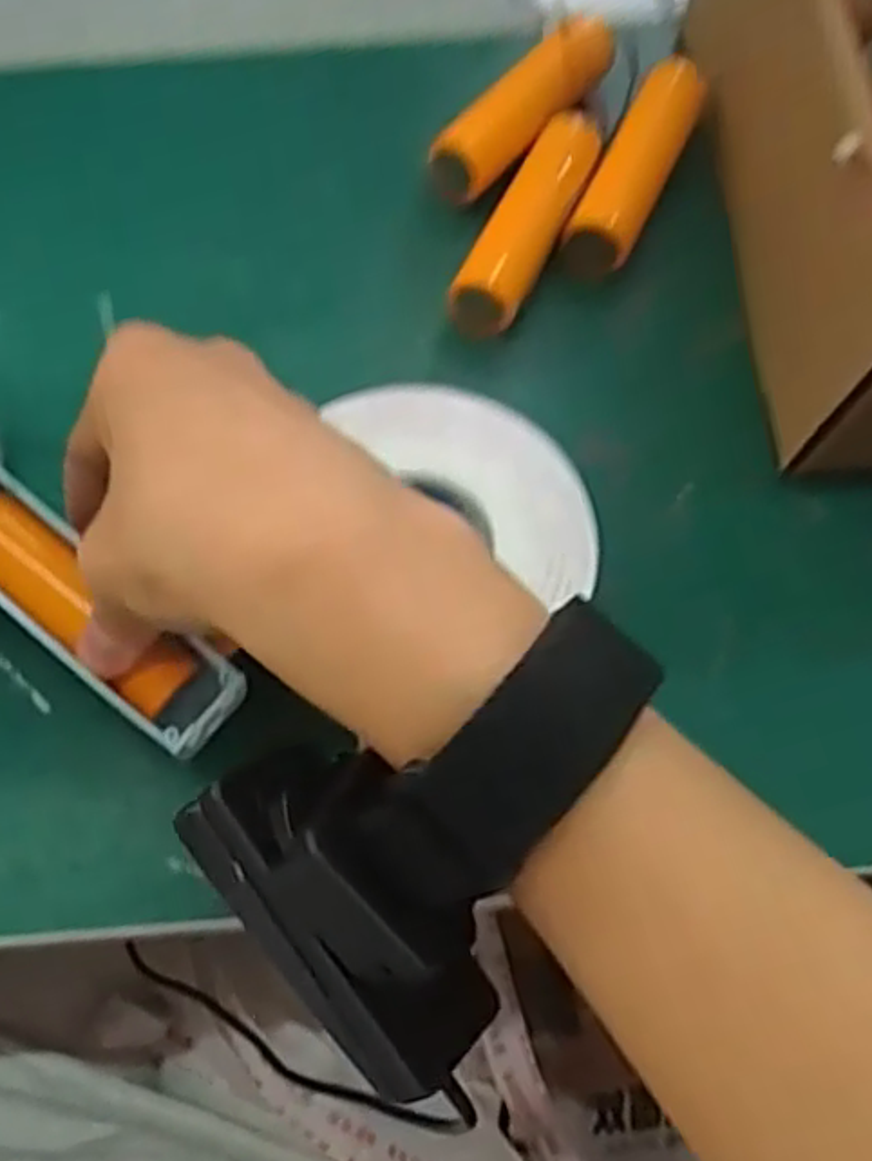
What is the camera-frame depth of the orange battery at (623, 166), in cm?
33.8
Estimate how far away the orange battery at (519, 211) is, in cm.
33.3
